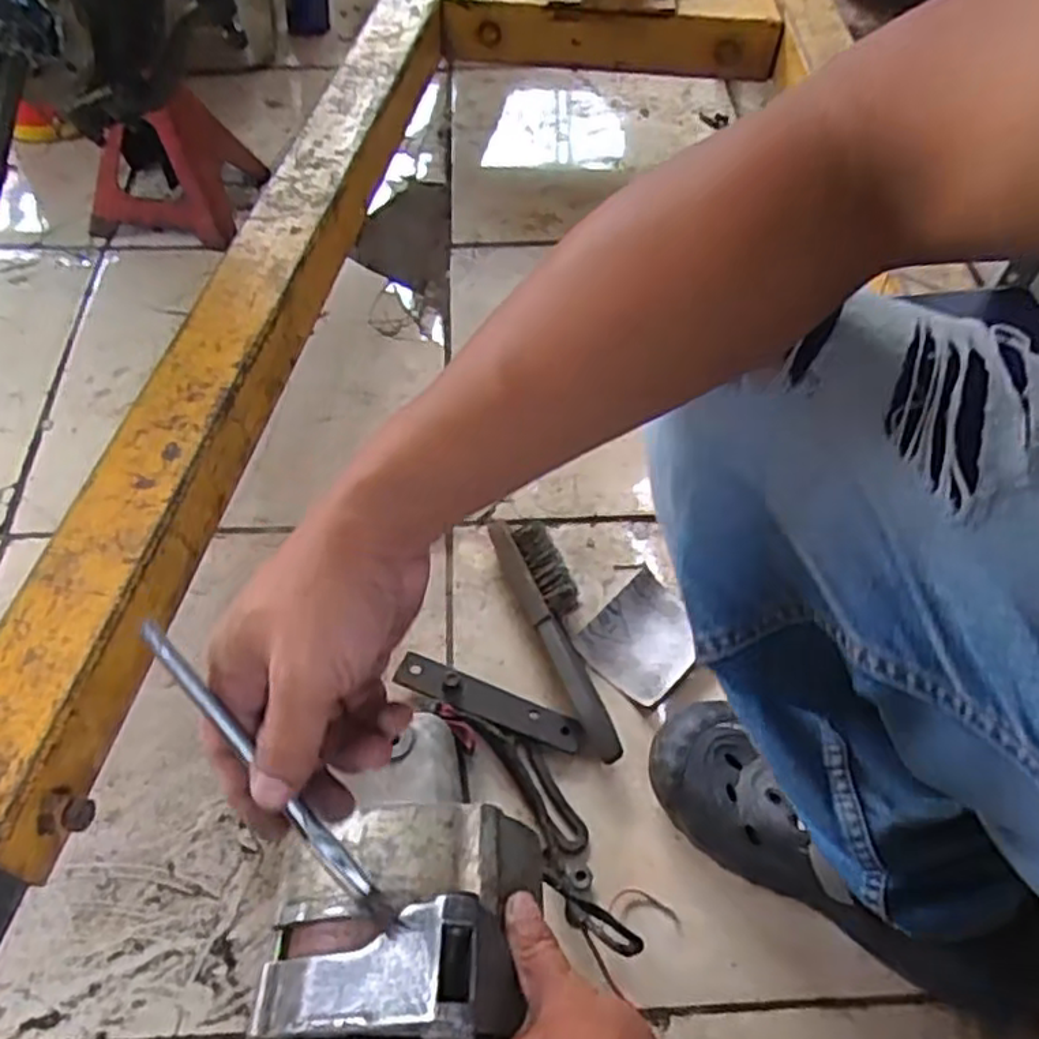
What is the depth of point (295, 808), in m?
0.333
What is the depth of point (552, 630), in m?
0.689
